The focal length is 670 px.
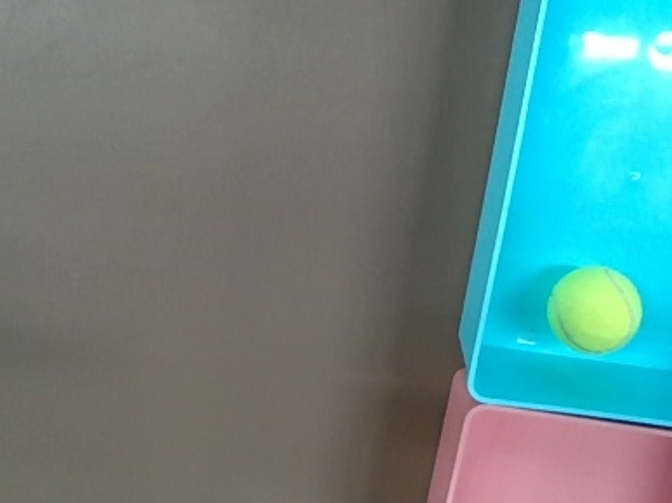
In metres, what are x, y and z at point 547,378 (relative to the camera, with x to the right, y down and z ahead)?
(0.159, 0.096, 0.507)

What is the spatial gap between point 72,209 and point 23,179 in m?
0.045

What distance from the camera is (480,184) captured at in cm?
53.2

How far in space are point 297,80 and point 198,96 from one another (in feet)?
0.254

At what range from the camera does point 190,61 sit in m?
0.516

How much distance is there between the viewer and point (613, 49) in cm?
51.5

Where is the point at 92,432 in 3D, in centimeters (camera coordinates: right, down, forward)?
(-21.2, 15.8, 57.3)

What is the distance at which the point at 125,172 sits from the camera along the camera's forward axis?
532 mm

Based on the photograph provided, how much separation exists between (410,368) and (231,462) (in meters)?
0.176

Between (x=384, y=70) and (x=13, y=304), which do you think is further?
(x=13, y=304)

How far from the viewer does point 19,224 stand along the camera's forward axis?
0.540 metres

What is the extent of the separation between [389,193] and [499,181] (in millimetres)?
97

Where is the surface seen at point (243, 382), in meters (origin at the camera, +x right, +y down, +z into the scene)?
(-0.078, 0.111, 0.563)

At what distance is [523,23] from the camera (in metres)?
0.480

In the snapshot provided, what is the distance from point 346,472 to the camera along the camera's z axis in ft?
1.893

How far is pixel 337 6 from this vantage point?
1.667ft

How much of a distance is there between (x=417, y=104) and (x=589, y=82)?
0.429 feet

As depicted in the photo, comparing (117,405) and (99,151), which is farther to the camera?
(117,405)

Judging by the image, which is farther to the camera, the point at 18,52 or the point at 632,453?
the point at 632,453

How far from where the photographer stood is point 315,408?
1.858ft

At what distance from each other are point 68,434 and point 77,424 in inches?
0.52
